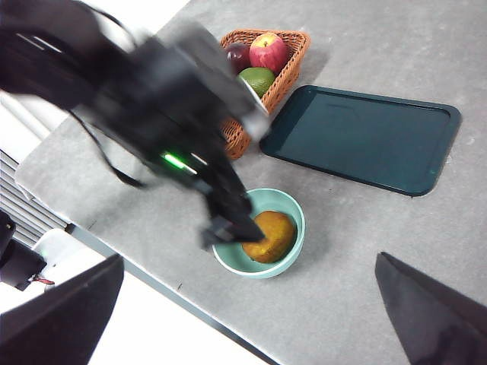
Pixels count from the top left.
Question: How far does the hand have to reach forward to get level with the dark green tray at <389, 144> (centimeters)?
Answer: 37.8

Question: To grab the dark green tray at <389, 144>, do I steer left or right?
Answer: right

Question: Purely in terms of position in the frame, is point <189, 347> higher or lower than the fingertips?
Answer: lower

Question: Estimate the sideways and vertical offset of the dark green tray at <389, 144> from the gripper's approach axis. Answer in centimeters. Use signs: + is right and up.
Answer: (20.2, -5.7)

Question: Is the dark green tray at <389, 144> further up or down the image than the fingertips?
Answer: up

